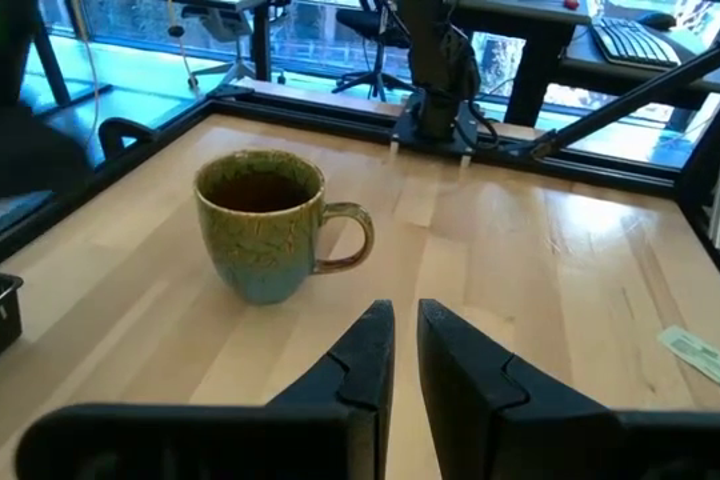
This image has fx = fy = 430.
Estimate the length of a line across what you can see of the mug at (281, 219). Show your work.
True size: about 12.0 cm
Edges: (249, 151), (308, 275)
Size in pixels = sqrt((308 - 249)^2 + (275 - 151)^2) = 137 px
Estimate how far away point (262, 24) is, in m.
2.011
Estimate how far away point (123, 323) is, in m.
0.359
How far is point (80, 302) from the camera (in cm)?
37.3
